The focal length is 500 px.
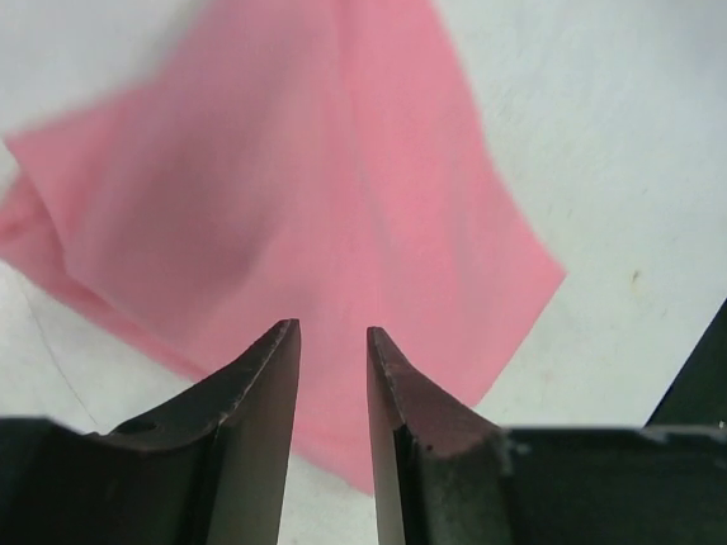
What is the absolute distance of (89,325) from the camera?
21.5 cm

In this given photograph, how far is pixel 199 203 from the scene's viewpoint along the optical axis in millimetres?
227

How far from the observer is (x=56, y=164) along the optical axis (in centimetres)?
19.9

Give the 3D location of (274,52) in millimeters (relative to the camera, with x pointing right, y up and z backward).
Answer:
(-41, 102, -230)

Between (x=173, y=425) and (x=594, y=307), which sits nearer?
(x=173, y=425)

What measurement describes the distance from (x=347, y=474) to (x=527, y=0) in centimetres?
29.2

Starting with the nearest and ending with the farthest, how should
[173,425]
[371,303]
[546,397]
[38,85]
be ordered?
[173,425]
[38,85]
[371,303]
[546,397]

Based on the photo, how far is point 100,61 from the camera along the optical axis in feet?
0.66

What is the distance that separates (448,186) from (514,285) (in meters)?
0.08

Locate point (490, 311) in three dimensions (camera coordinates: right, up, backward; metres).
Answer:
(0.079, -0.024, -0.314)

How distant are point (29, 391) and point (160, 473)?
20.8 centimetres

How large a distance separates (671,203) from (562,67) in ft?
0.48

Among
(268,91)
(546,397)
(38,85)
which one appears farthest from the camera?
(546,397)

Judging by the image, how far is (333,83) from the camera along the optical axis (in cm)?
24.5

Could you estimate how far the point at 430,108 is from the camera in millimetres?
271

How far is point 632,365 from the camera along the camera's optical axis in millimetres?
385

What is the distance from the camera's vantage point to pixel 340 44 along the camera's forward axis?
0.24 metres

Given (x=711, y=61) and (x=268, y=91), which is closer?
(x=268, y=91)

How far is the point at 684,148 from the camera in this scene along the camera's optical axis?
14.47 inches

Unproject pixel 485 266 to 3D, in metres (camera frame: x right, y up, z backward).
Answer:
(0.074, 0.003, -0.306)

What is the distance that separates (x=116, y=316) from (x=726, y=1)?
44.6 centimetres

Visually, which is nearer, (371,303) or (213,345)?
(213,345)

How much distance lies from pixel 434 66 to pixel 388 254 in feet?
0.34
